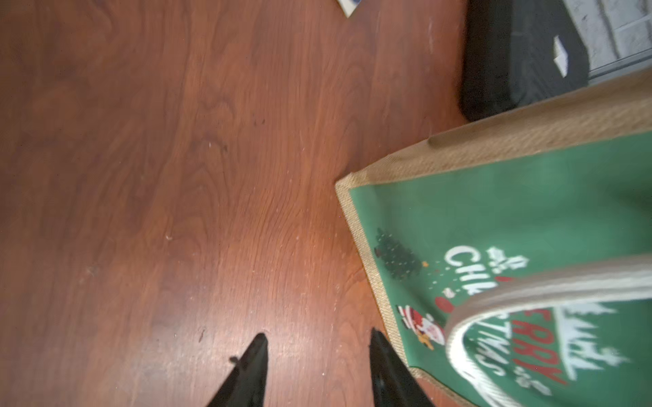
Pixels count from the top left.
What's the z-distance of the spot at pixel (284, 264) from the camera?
Looks like 21.1 centimetres.
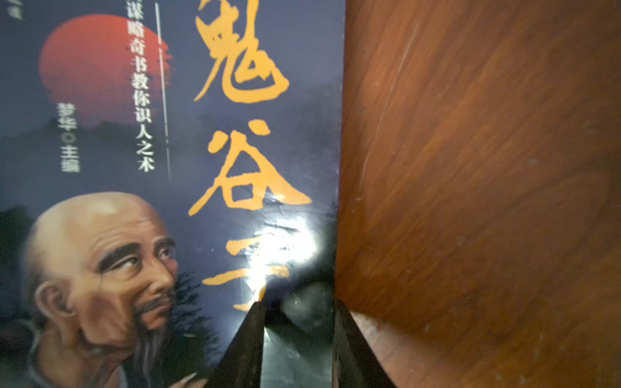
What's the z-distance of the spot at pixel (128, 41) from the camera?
Looks like 8.3 centimetres.
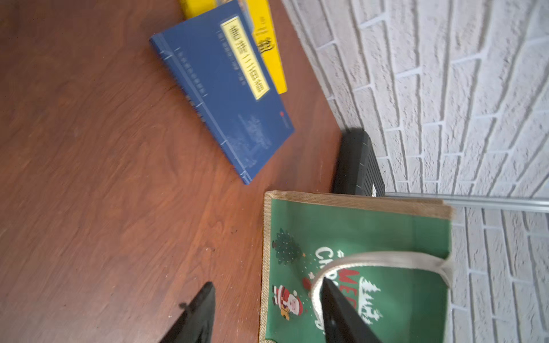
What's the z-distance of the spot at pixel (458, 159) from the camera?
Looks like 58.0 centimetres.
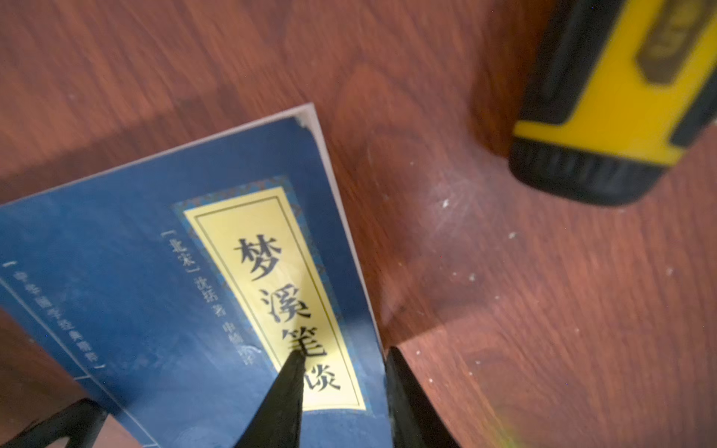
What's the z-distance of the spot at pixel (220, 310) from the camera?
Looks like 8.7 centimetres.
